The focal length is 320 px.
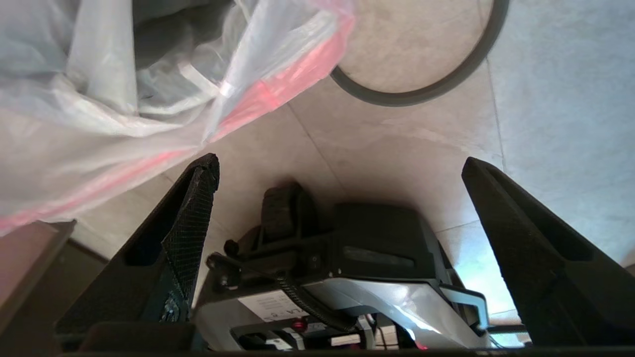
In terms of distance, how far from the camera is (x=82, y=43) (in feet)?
0.683

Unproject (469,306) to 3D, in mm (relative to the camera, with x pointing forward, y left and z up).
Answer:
(563, -270, -228)

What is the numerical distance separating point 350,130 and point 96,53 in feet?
1.334

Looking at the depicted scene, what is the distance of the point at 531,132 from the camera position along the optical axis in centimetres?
55.3

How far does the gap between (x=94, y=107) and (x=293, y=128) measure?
0.368m

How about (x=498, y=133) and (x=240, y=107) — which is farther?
(x=498, y=133)

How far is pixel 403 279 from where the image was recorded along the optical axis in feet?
1.520

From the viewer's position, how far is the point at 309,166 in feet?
2.044

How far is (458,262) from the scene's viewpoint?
827 mm

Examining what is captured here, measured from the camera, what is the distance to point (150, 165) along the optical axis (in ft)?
0.828

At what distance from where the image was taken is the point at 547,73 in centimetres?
48.1

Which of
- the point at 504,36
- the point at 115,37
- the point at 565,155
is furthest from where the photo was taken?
the point at 565,155

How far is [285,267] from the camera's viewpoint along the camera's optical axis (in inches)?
18.36

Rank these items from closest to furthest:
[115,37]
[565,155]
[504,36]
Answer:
[115,37] < [504,36] < [565,155]

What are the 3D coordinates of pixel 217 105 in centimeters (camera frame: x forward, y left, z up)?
(22.1, 6.9, 5.0)

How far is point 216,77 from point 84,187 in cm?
14.0

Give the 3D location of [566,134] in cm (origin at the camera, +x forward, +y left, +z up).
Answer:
(55.4, -43.6, 7.7)

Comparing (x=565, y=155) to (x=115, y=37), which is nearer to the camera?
(x=115, y=37)

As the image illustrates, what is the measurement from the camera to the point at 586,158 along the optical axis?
1.930 ft

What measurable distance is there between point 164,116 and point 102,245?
76.5cm

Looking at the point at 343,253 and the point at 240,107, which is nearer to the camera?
the point at 240,107

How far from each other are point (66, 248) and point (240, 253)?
518 mm

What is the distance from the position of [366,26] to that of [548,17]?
0.801 ft
